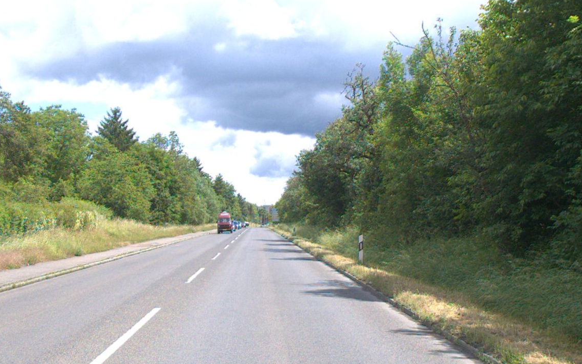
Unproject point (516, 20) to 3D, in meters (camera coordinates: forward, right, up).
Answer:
(18.64, 4.99, 3.40)

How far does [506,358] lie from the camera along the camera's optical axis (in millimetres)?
8952

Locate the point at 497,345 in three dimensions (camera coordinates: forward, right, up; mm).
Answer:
(9564, 2388, -1802)

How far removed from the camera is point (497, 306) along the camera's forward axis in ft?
48.8

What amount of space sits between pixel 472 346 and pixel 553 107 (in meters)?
8.80

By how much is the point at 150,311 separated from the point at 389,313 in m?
4.09

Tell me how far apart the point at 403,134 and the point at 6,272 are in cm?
1674

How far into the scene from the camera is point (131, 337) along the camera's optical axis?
10785mm

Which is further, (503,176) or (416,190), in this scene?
(416,190)

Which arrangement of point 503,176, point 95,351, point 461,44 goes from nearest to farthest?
point 95,351 < point 503,176 < point 461,44

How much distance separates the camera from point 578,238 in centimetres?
1762

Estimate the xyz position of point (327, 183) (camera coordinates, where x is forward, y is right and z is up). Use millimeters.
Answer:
(62453, 2728, -105)

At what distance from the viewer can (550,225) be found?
2090 centimetres

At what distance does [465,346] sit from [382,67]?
82.7ft

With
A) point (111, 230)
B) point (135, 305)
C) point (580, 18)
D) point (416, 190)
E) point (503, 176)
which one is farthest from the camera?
point (111, 230)

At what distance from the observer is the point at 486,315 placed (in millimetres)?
12324

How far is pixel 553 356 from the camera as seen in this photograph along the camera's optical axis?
8461 mm

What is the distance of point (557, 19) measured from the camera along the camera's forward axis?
18.9m

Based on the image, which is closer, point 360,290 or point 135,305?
point 135,305

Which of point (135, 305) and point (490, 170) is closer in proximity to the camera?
point (135, 305)

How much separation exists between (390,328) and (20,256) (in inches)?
753

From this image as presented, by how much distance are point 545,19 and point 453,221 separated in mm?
12050

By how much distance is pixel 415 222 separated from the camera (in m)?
35.3
